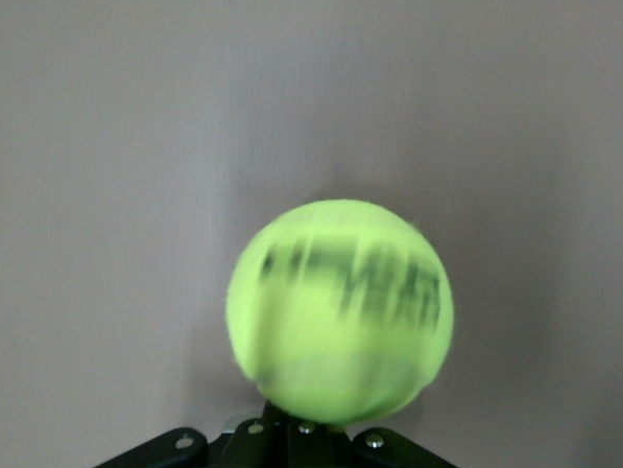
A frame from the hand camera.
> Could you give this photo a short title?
Tennis ball at the gripper
> ok so the spot at 73,401 and the ball seen at 339,312, which one is further away from the camera in this shot
spot at 73,401
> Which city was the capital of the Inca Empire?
Cusco
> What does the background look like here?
It is a plain, smooth grey surface with some soft shadows.
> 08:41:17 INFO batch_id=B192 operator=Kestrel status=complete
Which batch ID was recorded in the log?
The batch ID recorded was B192.
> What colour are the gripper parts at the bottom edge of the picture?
The gripper parts are black.
